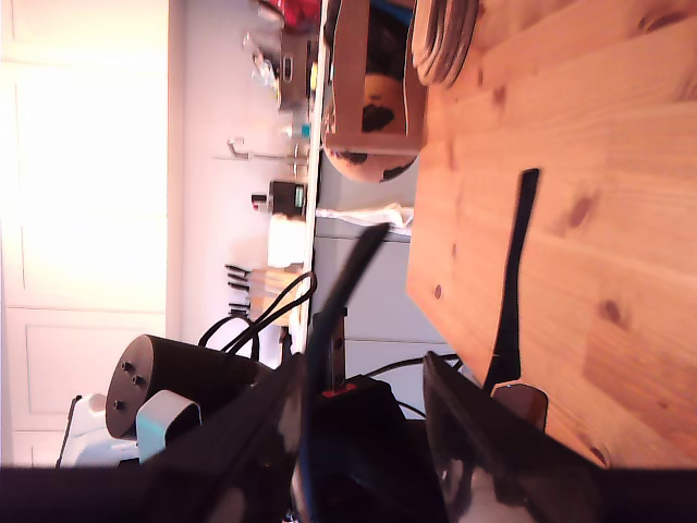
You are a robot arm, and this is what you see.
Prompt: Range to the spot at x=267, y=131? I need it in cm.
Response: 235.2 cm, roughly.

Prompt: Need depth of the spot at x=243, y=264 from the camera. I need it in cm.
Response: I'd say 250.0 cm.

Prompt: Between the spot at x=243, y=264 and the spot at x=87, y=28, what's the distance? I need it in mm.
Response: My estimate is 1207 mm.

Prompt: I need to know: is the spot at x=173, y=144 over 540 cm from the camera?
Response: no

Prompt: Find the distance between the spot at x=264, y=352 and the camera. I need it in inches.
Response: The camera is 101.7 in from the spot at x=264, y=352.

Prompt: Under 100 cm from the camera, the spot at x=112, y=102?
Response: no

